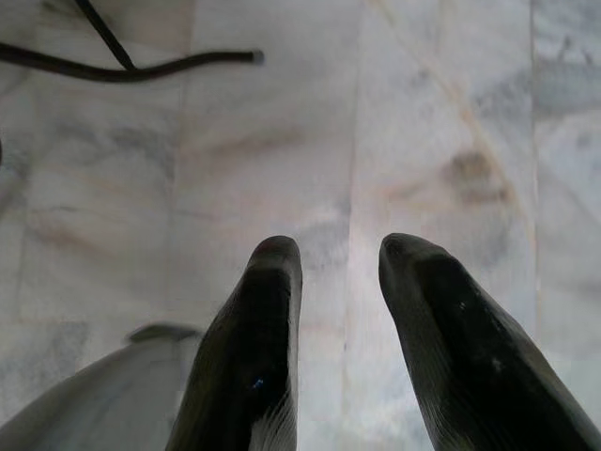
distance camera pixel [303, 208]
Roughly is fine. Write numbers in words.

Six hundred eighty-three millimetres.

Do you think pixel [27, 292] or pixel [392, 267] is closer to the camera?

Pixel [392, 267].

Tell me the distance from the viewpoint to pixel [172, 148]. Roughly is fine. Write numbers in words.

Seven hundred nineteen millimetres.

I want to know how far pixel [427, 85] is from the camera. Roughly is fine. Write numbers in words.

Seven hundred six millimetres.

